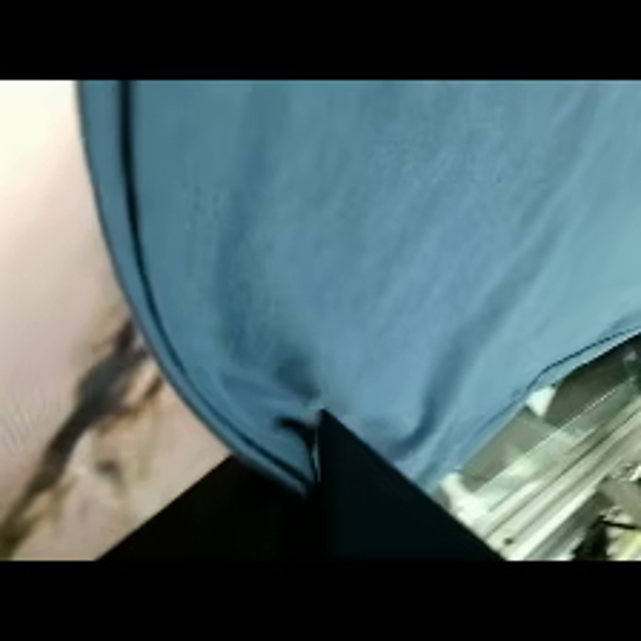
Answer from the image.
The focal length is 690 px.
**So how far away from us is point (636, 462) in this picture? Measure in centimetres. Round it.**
56 centimetres

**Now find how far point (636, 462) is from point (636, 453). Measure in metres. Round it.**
0.01 metres

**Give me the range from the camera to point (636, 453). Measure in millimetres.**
550 millimetres

